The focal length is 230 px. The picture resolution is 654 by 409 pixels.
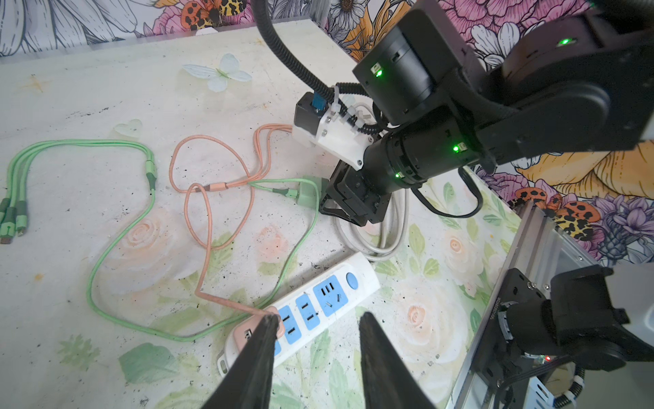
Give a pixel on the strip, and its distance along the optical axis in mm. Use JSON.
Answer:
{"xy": [318, 304], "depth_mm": 264}

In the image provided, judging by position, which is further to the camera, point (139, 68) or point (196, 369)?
point (139, 68)

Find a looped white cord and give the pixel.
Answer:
[371, 247]

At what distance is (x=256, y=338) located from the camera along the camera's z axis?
0.079m

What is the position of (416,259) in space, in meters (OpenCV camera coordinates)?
(0.156, 0.093, 0.367)

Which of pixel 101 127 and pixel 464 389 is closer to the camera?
pixel 464 389

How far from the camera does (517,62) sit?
0.157 meters

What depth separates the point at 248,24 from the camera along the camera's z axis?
574 millimetres

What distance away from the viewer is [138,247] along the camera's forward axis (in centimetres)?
26.5

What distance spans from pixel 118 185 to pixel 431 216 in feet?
1.574

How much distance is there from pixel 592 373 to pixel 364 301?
376mm

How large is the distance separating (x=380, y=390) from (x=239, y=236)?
26.6cm

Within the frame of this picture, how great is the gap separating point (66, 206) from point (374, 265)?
38.2 centimetres

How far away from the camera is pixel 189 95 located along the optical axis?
0.392m

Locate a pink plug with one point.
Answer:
(245,331)

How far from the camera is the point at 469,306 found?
1.162 ft

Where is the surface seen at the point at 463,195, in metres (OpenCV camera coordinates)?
(0.299, -0.003, 0.473)

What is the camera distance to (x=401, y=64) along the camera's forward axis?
16.9cm

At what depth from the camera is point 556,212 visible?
51.0 cm

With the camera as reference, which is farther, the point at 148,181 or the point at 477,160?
the point at 148,181
